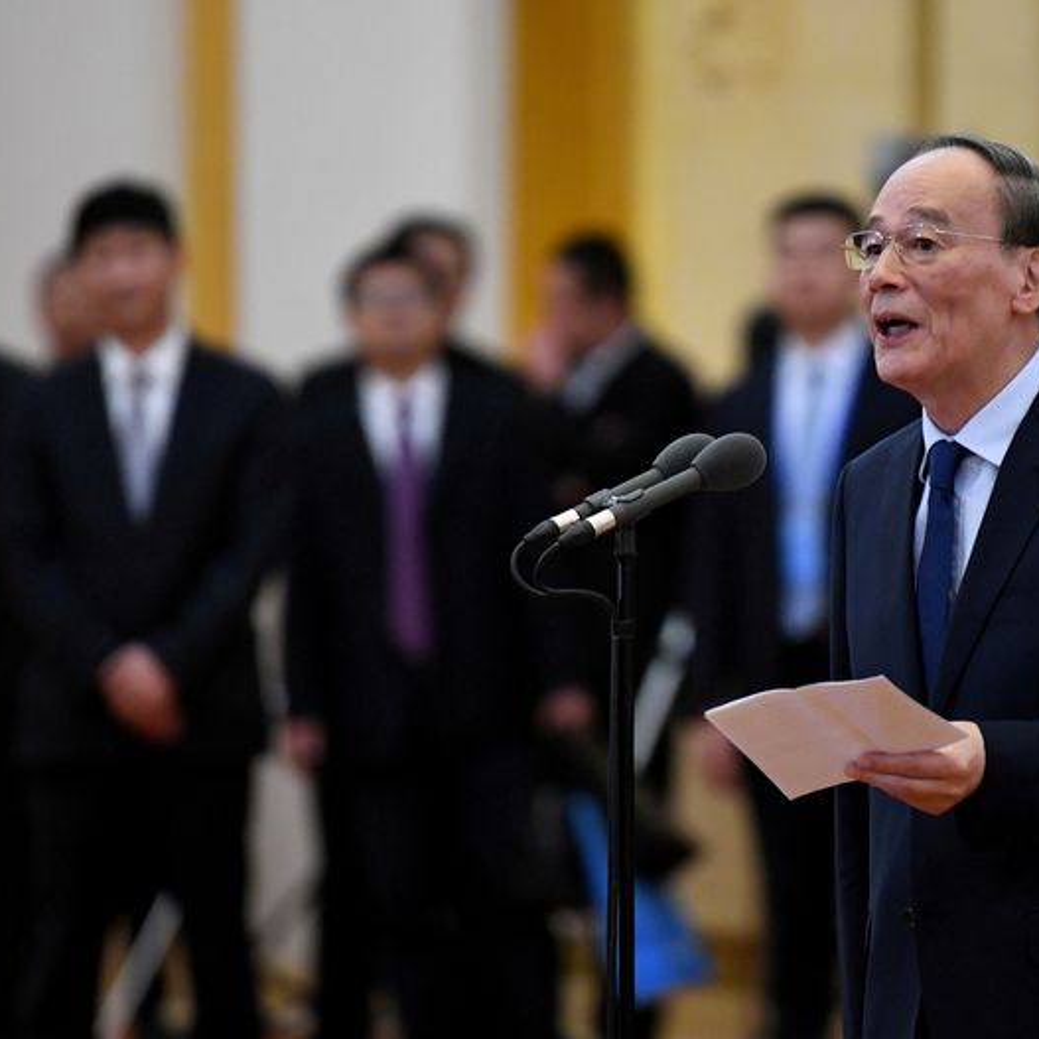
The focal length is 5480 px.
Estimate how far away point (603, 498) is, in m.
6.502
